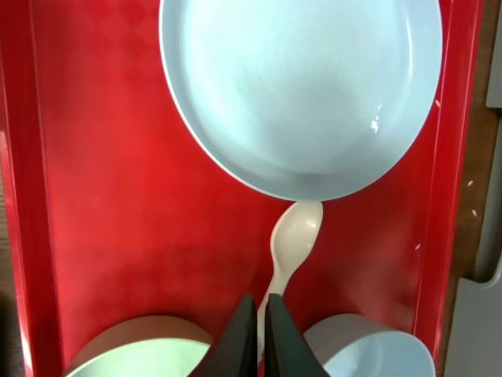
Q: In the picture from the camera on the wrist, what's the up/down difference between the light-blue bowl at pixel (x=302, y=75) and the gripper's direction line?
A) up by 0.04 m
B) down by 0.04 m
A: A
Q: how far forward along the gripper's axis is the light-blue bowl at pixel (x=302, y=75) relative to the finger tips
A) 0.30 m
B) 0.16 m
A: B
Q: Distance from the jaw tips to the white spoon along the approach axis?
A) 0.06 m
B) 0.12 m
C) 0.59 m
D) 0.27 m
A: B
Q: The light-blue bowl at pixel (x=302, y=75) is on the left or the right of the end effector?
A) left
B) right
A: B
